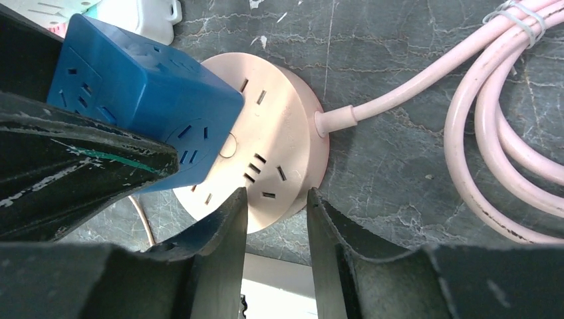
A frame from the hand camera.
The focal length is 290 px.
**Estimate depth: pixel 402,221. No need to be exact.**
6 in.

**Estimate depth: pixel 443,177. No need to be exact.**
5 in.

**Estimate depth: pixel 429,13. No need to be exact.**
5 in.

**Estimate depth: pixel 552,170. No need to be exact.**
4 in.

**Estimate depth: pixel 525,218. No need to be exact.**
5 in.

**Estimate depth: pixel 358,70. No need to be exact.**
6 in.

